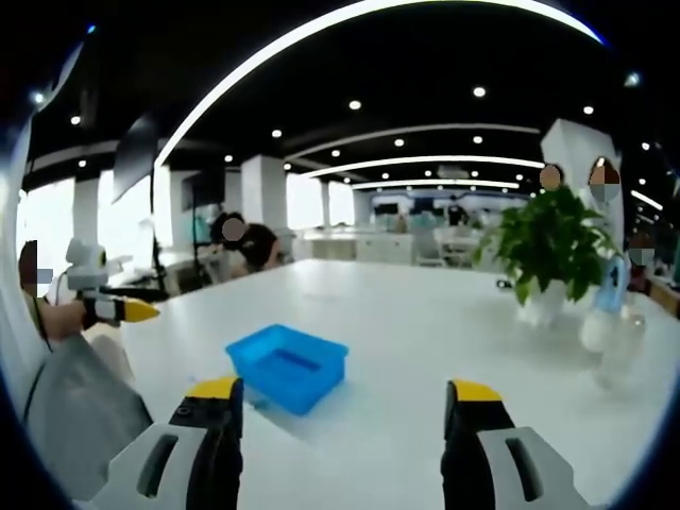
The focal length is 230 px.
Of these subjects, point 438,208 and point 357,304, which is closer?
point 357,304

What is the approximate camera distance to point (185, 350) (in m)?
0.38

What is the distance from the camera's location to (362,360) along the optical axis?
378mm

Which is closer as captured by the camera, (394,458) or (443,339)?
(394,458)

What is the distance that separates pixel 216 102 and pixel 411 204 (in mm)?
4587

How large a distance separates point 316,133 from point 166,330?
151.62 inches

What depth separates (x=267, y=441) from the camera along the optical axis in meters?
0.20

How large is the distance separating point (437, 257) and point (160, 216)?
174.22 inches

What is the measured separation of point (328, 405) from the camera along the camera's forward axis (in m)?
0.27

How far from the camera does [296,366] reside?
1.177 ft

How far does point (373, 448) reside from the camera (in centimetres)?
19.5

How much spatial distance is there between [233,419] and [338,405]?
0.21 m

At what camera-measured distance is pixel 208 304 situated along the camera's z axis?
65.5 cm

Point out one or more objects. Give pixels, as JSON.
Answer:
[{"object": "potted plant", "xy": [553, 248]}]

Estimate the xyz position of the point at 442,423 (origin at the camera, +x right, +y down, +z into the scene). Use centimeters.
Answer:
(12.6, 19.2, 21.7)

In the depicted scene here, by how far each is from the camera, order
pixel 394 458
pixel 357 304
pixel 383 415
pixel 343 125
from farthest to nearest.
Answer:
pixel 343 125, pixel 357 304, pixel 383 415, pixel 394 458

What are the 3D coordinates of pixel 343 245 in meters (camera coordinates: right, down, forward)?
(0.014, -0.373, 3.251)

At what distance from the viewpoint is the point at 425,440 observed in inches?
7.73
